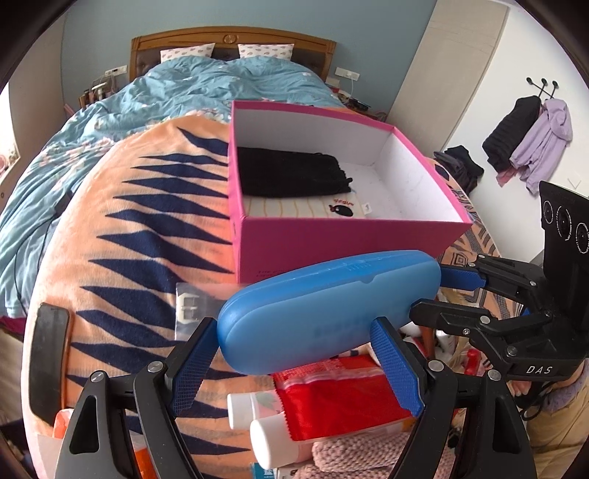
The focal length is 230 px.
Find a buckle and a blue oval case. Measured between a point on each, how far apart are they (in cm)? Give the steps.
Buckle: pixel (191, 306), depth: about 20.2 cm
Blue oval case: pixel (324, 306), depth: about 10.4 cm
Offset in the image plane: about 11.8 cm
Depth offset = 20.2 - 10.4 = 9.8 cm
Total distance = sqrt(offset in the image plane^2 + depth offset^2) = sqrt(11.8^2 + 9.8^2) = 15.3 cm
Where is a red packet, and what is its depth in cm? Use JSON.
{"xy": [342, 398], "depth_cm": 14.0}
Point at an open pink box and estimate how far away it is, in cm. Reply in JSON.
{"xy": [331, 247], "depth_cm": 20.0}
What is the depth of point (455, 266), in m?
0.146
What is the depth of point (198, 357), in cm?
8.4
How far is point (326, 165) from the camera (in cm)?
33.9
